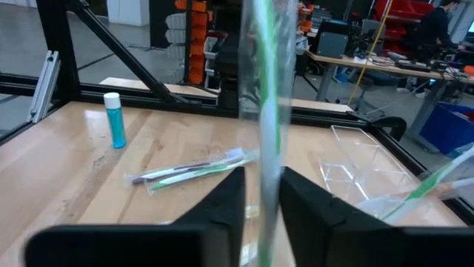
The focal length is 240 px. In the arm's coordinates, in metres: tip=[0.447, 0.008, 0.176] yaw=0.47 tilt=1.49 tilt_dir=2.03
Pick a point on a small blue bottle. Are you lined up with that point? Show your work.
Small blue bottle: at (111, 96)
Where the gripper would land if lowered vertically: (261, 175)
Error right in the image ≈ -0.203 m
Error up in the image ≈ 0.270 m
Image right, in the arm's axes = (cos(yaw), sin(yaw)) = (cos(0.47), sin(0.47)) = (0.892, 0.453)
Image up, in the arm's axes = (-sin(yaw), cos(yaw)) = (-0.453, 0.892)
Move = error right × image right + error up × image up = -0.203 × (0.892, 0.453) + 0.270 × (-0.453, 0.892) = (-0.303, 0.149) m
Target = tip + move = (0.447, 0.008) + (-0.303, 0.149) = (0.144, 0.157) m
Distance to move = √((-0.303)² + 0.149²) = 0.338 m
Lined up (within 0.02 m)? 0.338 ≥ 0.02, so no
